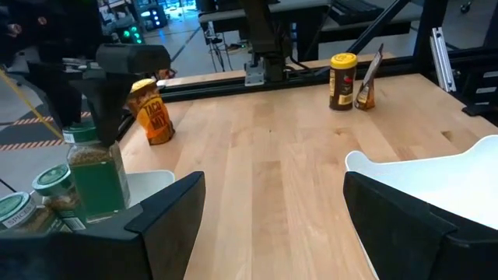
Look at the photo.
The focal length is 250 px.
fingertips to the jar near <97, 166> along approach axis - 0.131 meters
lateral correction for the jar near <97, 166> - left
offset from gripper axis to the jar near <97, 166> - 0.165 meters left, then 0.053 meters down
